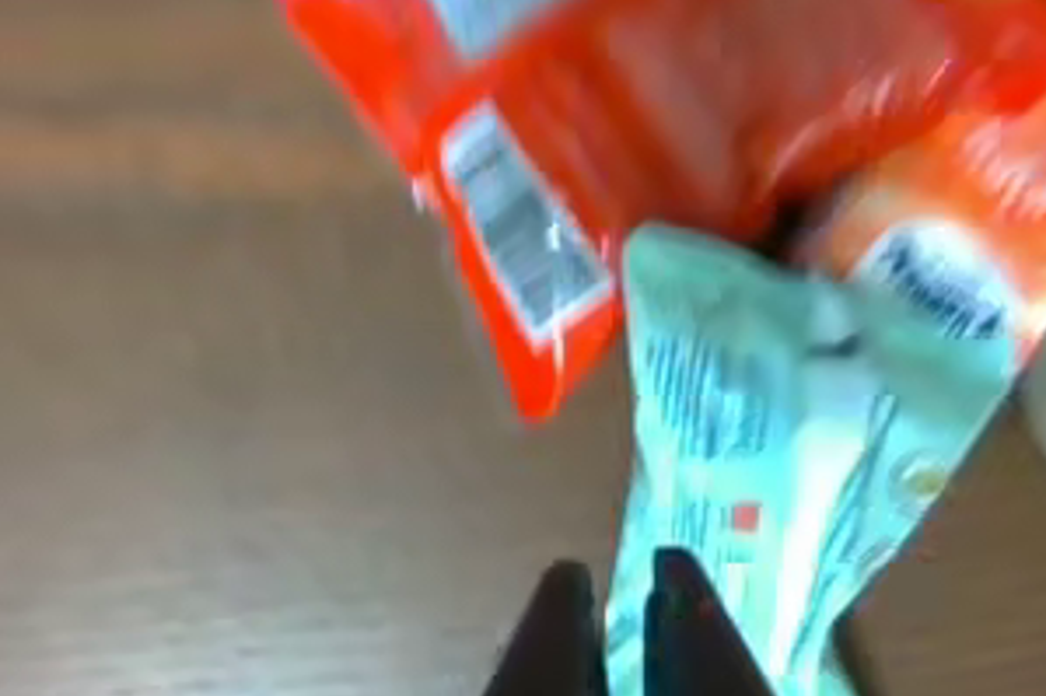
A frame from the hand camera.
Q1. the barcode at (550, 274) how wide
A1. 1.8 centimeters

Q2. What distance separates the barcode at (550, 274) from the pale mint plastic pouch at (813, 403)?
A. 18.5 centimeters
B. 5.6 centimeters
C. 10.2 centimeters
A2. B.

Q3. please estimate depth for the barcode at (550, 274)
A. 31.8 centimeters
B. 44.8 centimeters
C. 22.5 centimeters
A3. C.

